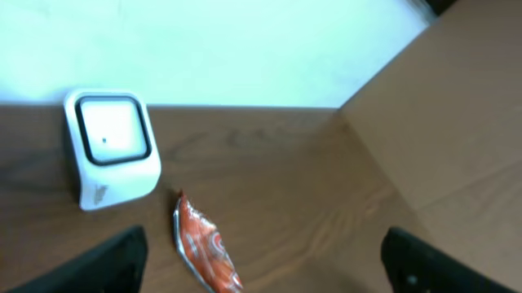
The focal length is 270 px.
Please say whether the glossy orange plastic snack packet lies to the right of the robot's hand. Nope.
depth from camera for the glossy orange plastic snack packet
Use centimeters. 33.1 centimeters.
